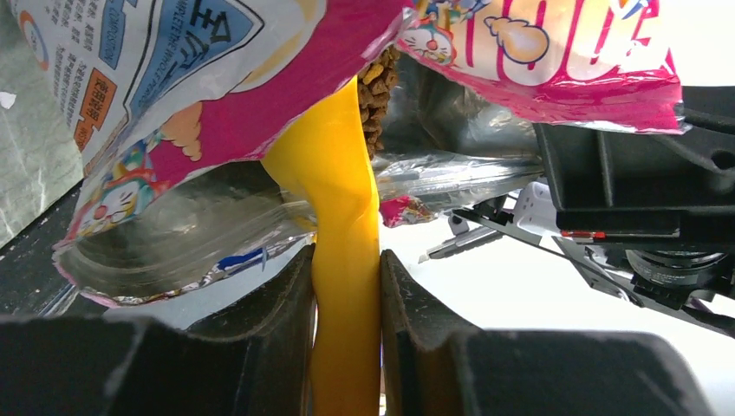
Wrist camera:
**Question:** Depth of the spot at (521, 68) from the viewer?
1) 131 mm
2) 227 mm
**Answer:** 1

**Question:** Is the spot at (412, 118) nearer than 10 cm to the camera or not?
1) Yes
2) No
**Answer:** 2

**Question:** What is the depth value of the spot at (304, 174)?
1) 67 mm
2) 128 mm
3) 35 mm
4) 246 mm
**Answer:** 2

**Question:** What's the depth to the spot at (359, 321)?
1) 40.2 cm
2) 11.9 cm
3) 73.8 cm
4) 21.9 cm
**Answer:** 2

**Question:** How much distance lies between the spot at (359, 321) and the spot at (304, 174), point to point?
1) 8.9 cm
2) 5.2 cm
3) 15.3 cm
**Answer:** 2

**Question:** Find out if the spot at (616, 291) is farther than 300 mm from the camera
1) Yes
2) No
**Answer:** 1

